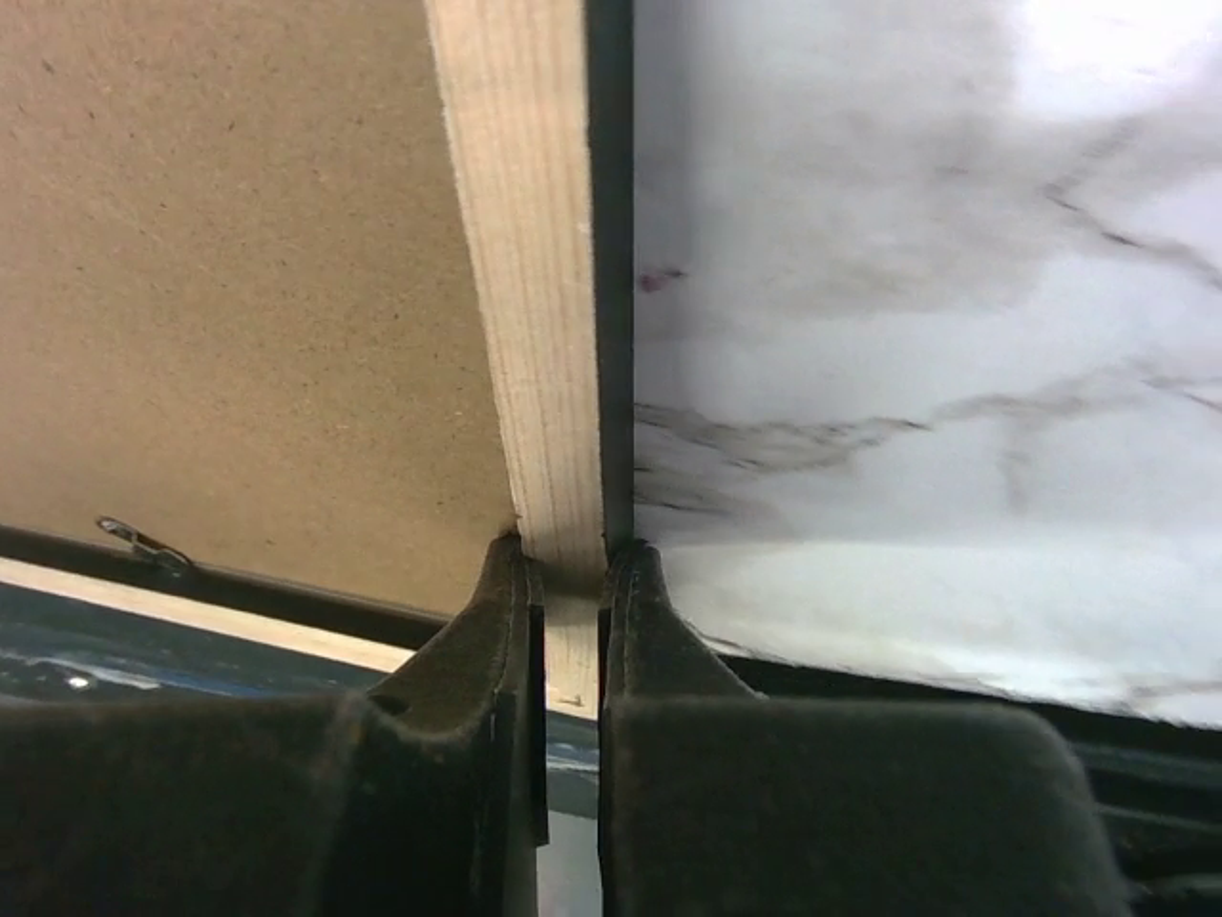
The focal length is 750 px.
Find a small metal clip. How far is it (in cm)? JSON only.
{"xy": [146, 549], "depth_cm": 19.5}
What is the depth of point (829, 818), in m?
0.030
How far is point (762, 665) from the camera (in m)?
0.184
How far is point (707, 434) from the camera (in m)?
0.129
